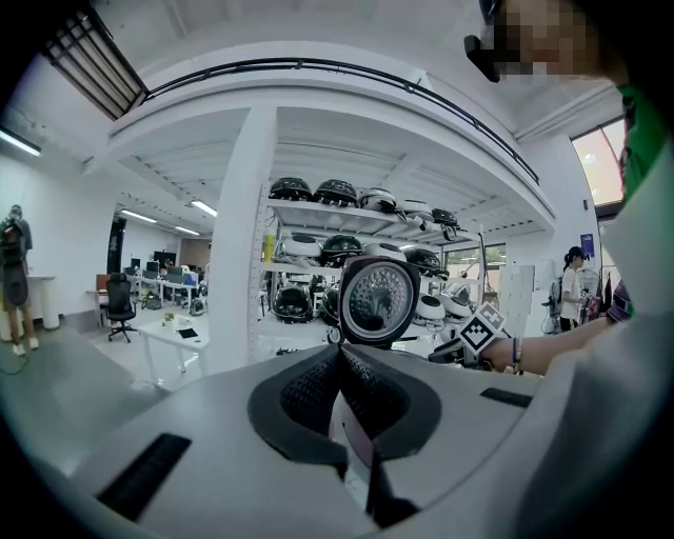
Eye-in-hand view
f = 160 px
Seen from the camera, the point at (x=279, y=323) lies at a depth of 3.7 ft.
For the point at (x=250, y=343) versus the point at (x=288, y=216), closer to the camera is the point at (x=250, y=343).
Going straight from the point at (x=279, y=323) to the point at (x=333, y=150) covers 6.6 ft.
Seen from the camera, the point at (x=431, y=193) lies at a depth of 7.9 ft.
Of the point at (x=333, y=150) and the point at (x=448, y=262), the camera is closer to the point at (x=333, y=150).
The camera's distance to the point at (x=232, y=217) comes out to 2.7 ft.
